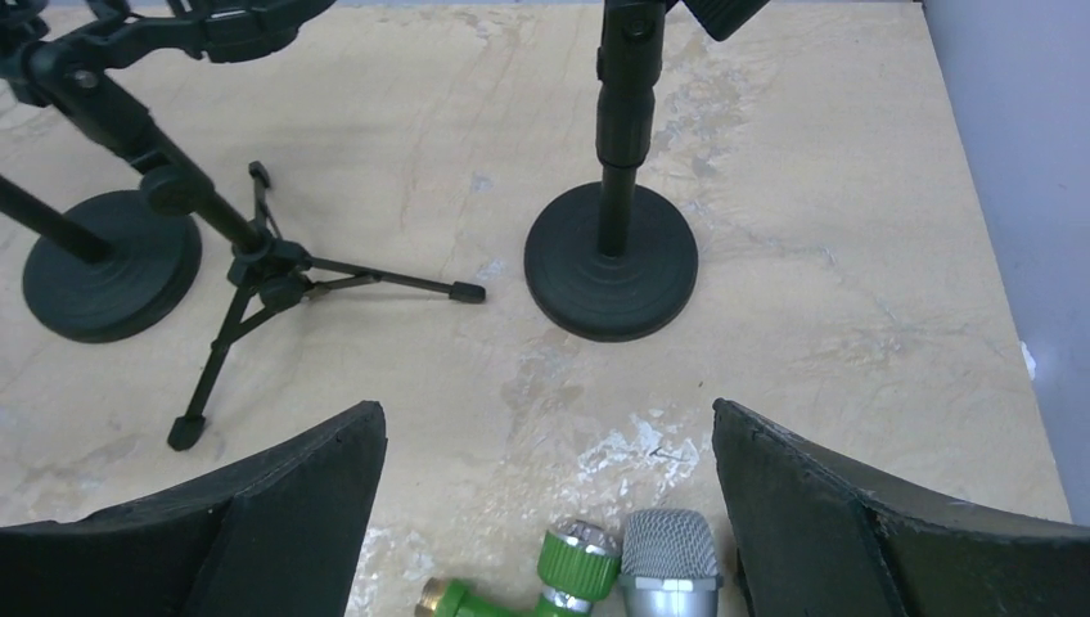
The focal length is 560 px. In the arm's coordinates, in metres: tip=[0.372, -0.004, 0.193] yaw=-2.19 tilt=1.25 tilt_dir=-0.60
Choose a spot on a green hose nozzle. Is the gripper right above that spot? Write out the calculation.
Green hose nozzle: pixel (580, 552)
Spot straight below the gripper: (569, 499)
Gap right in the image: about 0.005 m
Gap up in the image: about -0.028 m
Image right, in the arm's axes = (cos(yaw), sin(yaw)) = (cos(-2.19), sin(-2.19)) = (-0.580, -0.814)
Image up, in the arm's axes = (-sin(yaw), cos(yaw)) = (0.814, -0.580)
Move = gap right * image right + gap up * image up = 0.005 * (-0.580, -0.814) + (-0.028) * (0.814, -0.580) = (-0.026, 0.012) m
Goal = tip + move = (0.372, -0.004) + (-0.026, 0.012) = (0.346, 0.008) m
Length of the move = sqrt((-0.026)^2 + 0.012^2) = 0.029 m
Lined up (within 0.02 m)? 0.029 >= 0.02, so no
